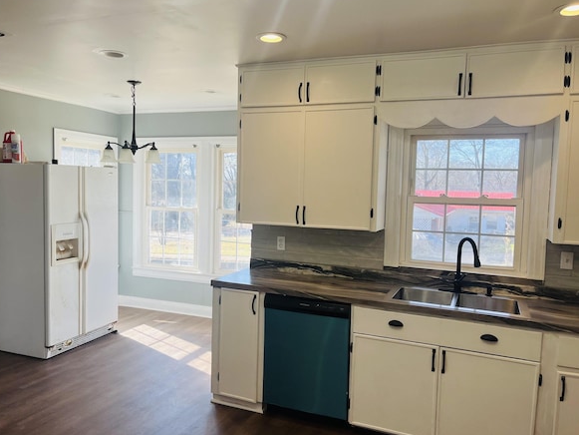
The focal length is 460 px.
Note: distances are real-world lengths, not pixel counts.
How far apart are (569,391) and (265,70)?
2694 millimetres

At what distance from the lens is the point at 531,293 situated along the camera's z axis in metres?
2.97

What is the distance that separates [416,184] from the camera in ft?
10.9

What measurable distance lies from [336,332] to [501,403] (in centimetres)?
98

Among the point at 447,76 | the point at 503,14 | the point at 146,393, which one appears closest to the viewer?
the point at 503,14

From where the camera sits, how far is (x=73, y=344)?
13.9ft

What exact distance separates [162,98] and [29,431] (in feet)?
10.5

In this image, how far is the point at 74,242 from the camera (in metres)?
4.25

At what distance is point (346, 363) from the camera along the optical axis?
112 inches

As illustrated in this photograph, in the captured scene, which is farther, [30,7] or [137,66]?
[137,66]

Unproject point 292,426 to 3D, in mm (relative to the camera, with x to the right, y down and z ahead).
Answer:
(19, 1345, 2956)

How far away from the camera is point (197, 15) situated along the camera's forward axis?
2306 mm

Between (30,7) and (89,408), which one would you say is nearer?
(30,7)

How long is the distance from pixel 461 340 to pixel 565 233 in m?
0.89

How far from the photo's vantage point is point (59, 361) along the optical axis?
396 cm

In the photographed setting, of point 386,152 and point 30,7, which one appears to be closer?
point 30,7

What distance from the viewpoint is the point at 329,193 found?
124 inches

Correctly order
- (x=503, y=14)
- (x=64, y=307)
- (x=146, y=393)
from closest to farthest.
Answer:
(x=503, y=14) → (x=146, y=393) → (x=64, y=307)

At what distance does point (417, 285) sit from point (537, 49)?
5.42 feet

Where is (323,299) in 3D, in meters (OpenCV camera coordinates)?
(0.21, 0.52, 2.87)

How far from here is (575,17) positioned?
2.24 metres

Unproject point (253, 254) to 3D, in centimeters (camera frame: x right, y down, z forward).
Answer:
(-29, 30, 370)

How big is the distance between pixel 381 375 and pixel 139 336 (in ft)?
9.18
